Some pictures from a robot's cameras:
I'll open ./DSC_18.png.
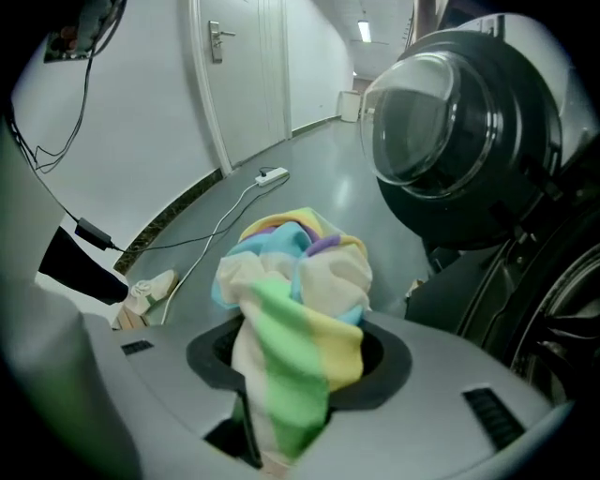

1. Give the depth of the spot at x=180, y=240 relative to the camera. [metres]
around 0.589 metres
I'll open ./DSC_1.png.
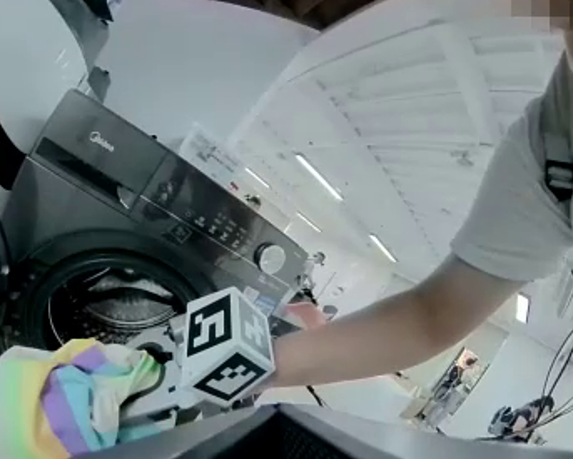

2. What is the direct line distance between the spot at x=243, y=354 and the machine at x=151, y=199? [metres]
around 0.331 metres
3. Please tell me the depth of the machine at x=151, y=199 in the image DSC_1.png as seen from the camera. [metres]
around 0.401 metres
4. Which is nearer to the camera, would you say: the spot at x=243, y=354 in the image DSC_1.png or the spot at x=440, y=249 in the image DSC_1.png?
the spot at x=243, y=354 in the image DSC_1.png
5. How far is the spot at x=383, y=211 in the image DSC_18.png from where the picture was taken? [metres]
around 0.704 metres
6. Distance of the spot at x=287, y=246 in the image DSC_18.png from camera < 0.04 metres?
nope
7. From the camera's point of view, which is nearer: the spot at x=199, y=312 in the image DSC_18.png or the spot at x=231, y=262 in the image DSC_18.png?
the spot at x=231, y=262 in the image DSC_18.png
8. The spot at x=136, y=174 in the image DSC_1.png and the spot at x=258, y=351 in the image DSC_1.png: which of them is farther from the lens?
the spot at x=136, y=174 in the image DSC_1.png
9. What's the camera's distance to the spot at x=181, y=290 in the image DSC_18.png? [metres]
around 0.437 metres
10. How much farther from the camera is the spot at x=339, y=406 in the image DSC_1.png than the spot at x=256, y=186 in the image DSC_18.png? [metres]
1.695 metres
